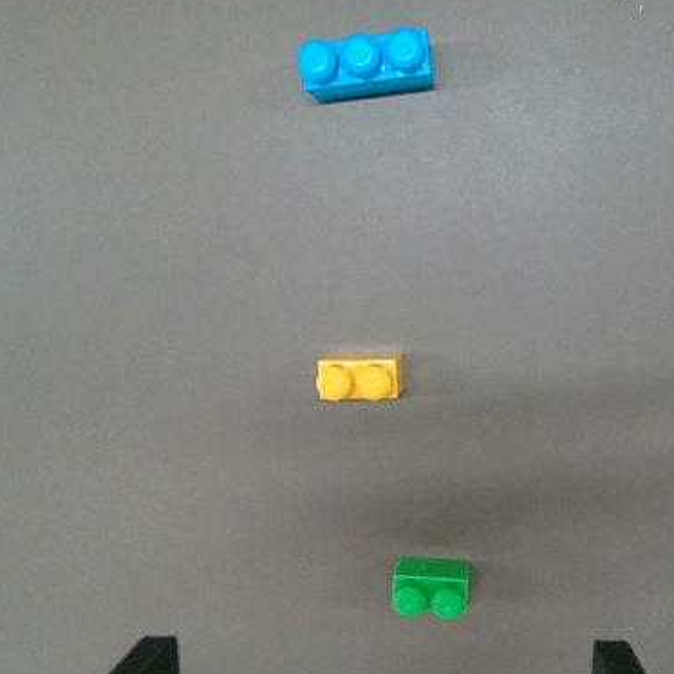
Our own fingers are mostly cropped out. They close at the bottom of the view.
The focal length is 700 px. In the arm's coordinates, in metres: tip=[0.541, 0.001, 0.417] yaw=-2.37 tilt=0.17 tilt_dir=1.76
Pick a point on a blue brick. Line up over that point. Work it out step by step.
Blue brick: pixel (358, 65)
Where the gripper would land: (467, 347)
Error right in the picture ≈ -0.074 m
Error up in the picture ≈ 0.211 m
Picture right, in the arm's axes = (cos(yaw), sin(yaw)) = (cos(-2.37), sin(-2.37)) = (-0.717, -0.697)
Picture up, in the arm's axes = (-sin(yaw), cos(yaw)) = (0.697, -0.717)
Move = error right * picture right + error up * picture up = -0.074 * (-0.717, -0.697) + 0.211 * (0.697, -0.717) = (0.200, -0.100) m
Goal = tip + move = (0.541, 0.001) + (0.200, -0.100) = (0.741, -0.099) m
Length of the move = sqrt(0.200^2 + (-0.100)^2) = 0.224 m
Already lined up (within 0.02 m)? 0.224 >= 0.02, so no
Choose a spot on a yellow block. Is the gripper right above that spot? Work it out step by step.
Yellow block: pixel (346, 376)
Where the gripper would land: (467, 347)
Error right in the picture ≈ -0.092 m
Error up in the picture ≈ -0.015 m
Picture right, in the arm's axes = (cos(yaw), sin(yaw)) = (cos(-2.37), sin(-2.37)) = (-0.717, -0.697)
Picture up, in the arm's axes = (-sin(yaw), cos(yaw)) = (0.697, -0.717)
Move = error right * picture right + error up * picture up = -0.092 * (-0.717, -0.697) + (-0.015) * (0.697, -0.717) = (0.056, 0.075) m
Goal = tip + move = (0.541, 0.001) + (0.056, 0.075) = (0.597, 0.076) m
Length of the move = sqrt(0.056^2 + 0.075^2) = 0.094 m
Lined up (within 0.02 m)? 0.094 >= 0.02, so no
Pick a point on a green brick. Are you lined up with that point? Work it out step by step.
Green brick: pixel (425, 584)
Where the gripper would land: (467, 347)
Error right in the picture ≈ -0.035 m
Error up in the picture ≈ -0.191 m
Picture right, in the arm's axes = (cos(yaw), sin(yaw)) = (cos(-2.37), sin(-2.37)) = (-0.717, -0.697)
Picture up, in the arm's axes = (-sin(yaw), cos(yaw)) = (0.697, -0.717)
Move = error right * picture right + error up * picture up = -0.035 * (-0.717, -0.697) + (-0.191) * (0.697, -0.717) = (-0.108, 0.161) m
Goal = tip + move = (0.541, 0.001) + (-0.108, 0.161) = (0.433, 0.162) m
Length of the move = sqrt((-0.108)^2 + 0.161^2) = 0.194 m
Lined up (within 0.02 m)? 0.194 >= 0.02, so no
